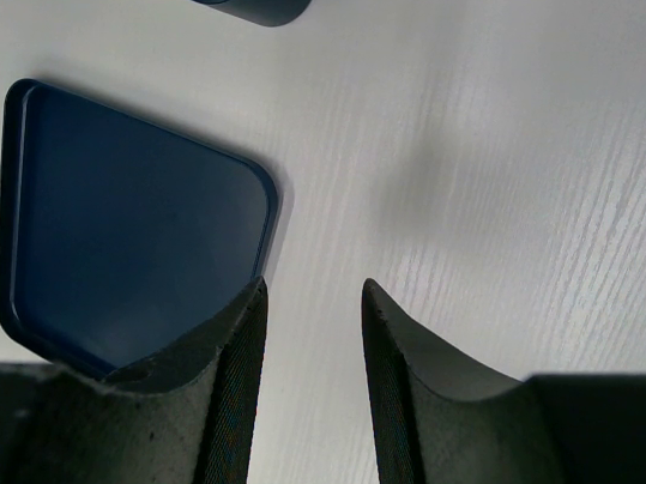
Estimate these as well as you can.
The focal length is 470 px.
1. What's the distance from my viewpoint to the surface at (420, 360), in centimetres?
8.5
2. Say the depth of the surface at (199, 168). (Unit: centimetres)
25.2
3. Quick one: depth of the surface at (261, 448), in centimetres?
28.9
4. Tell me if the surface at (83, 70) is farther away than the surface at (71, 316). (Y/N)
N.
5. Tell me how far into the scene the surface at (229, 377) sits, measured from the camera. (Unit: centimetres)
8.1
